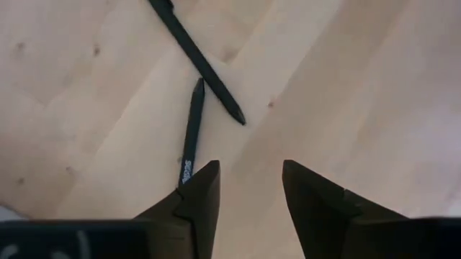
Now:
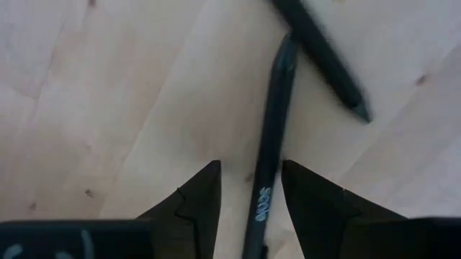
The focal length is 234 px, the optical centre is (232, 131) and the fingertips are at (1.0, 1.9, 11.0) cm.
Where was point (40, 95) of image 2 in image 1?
[49, 103]
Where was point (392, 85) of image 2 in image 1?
[255, 106]
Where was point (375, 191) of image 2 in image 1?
[253, 169]
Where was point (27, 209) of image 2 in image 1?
[16, 183]
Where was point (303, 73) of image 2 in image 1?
[208, 98]
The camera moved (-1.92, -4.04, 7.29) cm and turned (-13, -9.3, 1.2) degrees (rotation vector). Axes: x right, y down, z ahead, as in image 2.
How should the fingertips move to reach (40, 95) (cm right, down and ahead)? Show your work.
Match in image 1: (49, 103)
Lens distortion: small
With the camera's turn undone = (49, 103) rotated by (13, 9.3, -1.2) degrees = (96, 56)
Shift in x = 96 - 40 = 56 px
Pixels from centre = 96 - 232 = -136 px
Depth = (focal length · move right - pixels from centre · move ahead) / shift = (234 · (-1.92) - (-136) · 7.29) / 56 = (-449.28 - (-991.44)) / 56 = 542.16 / 56 = 9.7 cm
Right of the camera = (x - centre x) · depth / focal length = (40 - 232) · 9.7 / 234 = -8.0 cm
Down from the camera = (y - centre y) · depth / focal length = (95 - 131) · 9.7 / 234 = -1.5 cm
Offset = (right, down, depth) - fingertips = (-8.0, -1.5, 9.7) - (1.0, 1.9, 11.0) = (-9.0, -3.4, -1.3) cm
Between the fingers? no
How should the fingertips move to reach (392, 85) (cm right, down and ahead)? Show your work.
Match in image 1: (255, 106)
Lens distortion: small
With the camera's turn undone = (255, 106) rotated by (13, 9.3, -1.2) degrees = (296, 47)
Shift in x = 296 - 392 = -96 px
Pixels from centre = 296 - 232 = 64 px
Depth = (focal length · move right - pixels from centre · move ahead) / shift = (234 · (-1.92) - 64 · 7.29) / (-96) = (-449.28 - 466.56) / (-96) = -915.84 / (-96) = 9.5 cm
Right of the camera = (x - centre x) · depth / focal length = (392 - 232) · 9.5 / 234 = 6.5 cm
Down from the camera = (y - centre y) · depth / focal length = (85 - 131) · 9.5 / 234 = -1.9 cm
Offset = (right, down, depth) - fingertips = (6.5, -1.9, 9.5) - (1.0, 1.9, 11.0) = (5.5, -3.8, -1.5) cm
Between the fingers? no
